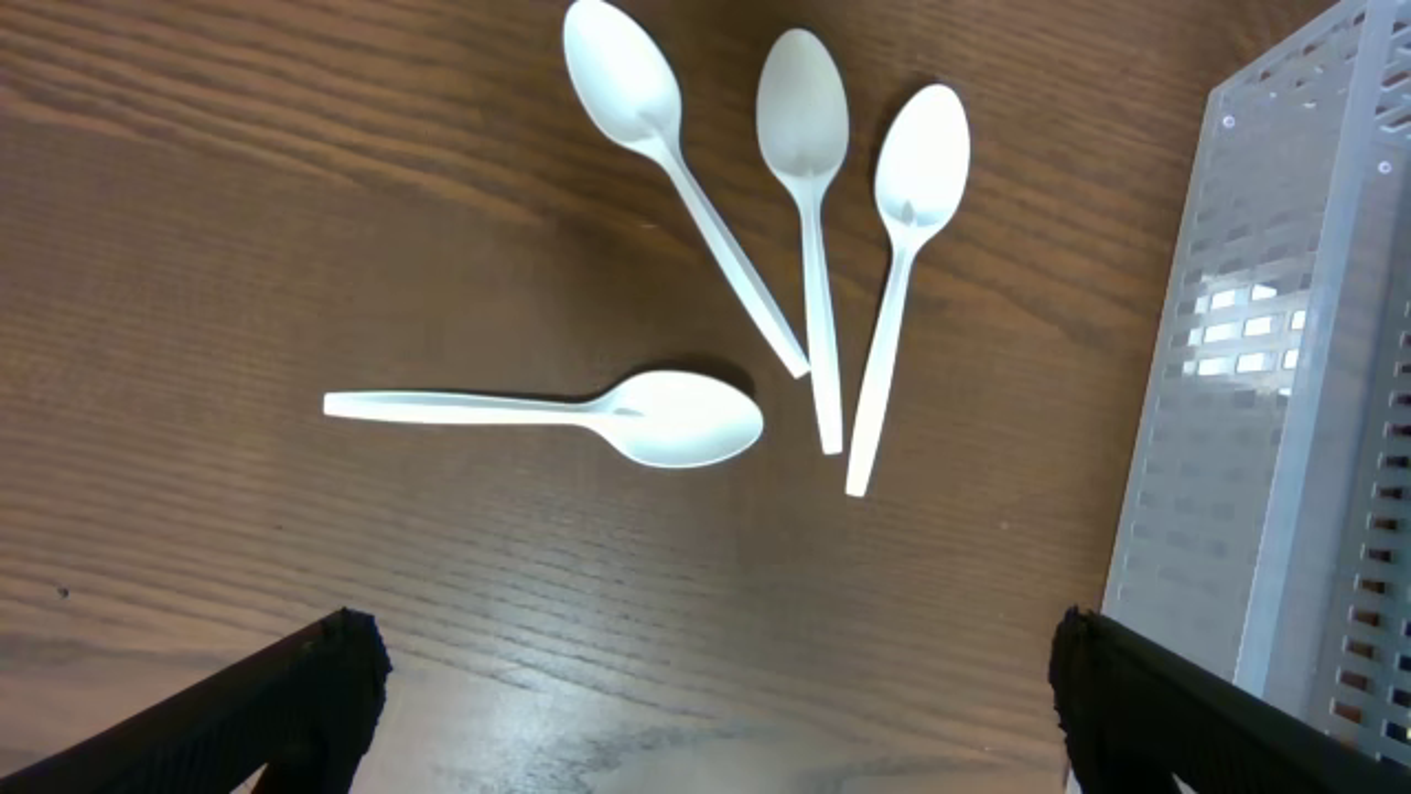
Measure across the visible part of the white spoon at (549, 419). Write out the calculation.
Physical size ~ 15.1 cm
Edge pixels: (371, 419), (761, 419)
Size in the image = 761 - 371 = 390 px
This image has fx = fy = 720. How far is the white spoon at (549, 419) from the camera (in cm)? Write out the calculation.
Depth = focal length * physical size / size in the image = 720 * 15.1 / 390 = 27.9 cm
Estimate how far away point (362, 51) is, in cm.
28.0
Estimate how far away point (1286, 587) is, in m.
0.311
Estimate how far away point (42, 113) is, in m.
0.268
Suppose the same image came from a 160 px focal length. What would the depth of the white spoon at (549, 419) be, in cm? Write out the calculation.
Depth = focal length * physical size / size in the image = 160 * 15.1 / 390 = 6.2 cm
